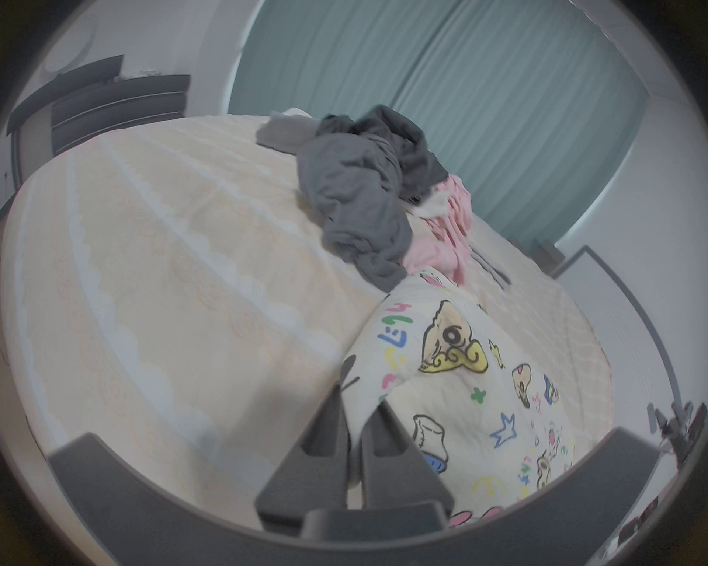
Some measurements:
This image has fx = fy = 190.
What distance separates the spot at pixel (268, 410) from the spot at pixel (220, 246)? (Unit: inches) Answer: Looks like 4.7 in.
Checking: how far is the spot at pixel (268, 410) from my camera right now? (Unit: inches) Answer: Somewhere near 3.2 in.
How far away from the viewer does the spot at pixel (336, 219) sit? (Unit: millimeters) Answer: Its depth is about 168 mm.
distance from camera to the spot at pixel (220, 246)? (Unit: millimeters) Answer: That's 127 mm.
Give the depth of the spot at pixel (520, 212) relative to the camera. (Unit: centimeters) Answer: 116.4 cm or so.
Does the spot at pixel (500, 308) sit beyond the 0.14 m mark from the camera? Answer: Yes
